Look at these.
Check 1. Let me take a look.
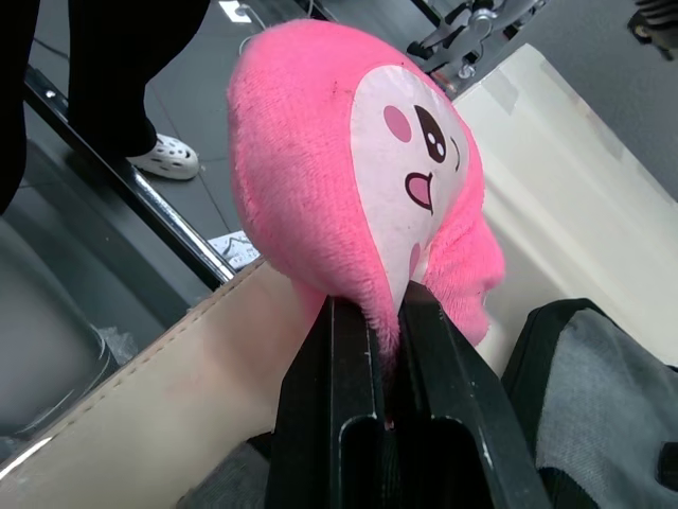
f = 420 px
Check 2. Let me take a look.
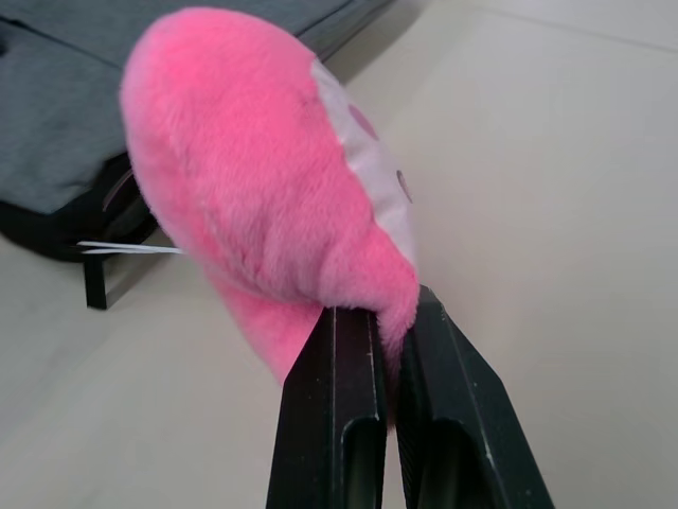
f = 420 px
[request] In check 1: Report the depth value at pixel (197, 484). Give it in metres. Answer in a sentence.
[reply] By my estimate, pixel (197, 484) is 0.108 m from the camera.
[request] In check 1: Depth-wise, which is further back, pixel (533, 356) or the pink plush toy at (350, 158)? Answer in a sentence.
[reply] Given pixel (533, 356) and the pink plush toy at (350, 158), the farther one from the lens is pixel (533, 356).
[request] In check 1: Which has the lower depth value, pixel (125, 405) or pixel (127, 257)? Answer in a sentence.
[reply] Out of pixel (125, 405) and pixel (127, 257), closest to the camera is pixel (125, 405).
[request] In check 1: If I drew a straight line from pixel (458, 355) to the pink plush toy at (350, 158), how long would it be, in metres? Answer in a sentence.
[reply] As the crow flies, pixel (458, 355) to the pink plush toy at (350, 158) is 0.040 m.
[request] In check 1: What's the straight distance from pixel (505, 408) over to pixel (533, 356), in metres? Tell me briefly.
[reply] The distance separating pixel (505, 408) and pixel (533, 356) is roughly 0.130 m.
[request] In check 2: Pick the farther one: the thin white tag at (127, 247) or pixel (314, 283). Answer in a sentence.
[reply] Out of the thin white tag at (127, 247) and pixel (314, 283), the one further from the camera is the thin white tag at (127, 247).
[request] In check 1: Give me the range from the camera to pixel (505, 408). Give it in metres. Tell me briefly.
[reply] The image puts pixel (505, 408) at a depth of 0.062 m.
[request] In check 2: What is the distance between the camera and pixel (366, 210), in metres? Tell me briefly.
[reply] The camera is separated from pixel (366, 210) by 0.074 m.
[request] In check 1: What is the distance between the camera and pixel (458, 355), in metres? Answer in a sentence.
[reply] Relative to the camera, pixel (458, 355) sits at a depth of 0.066 m.
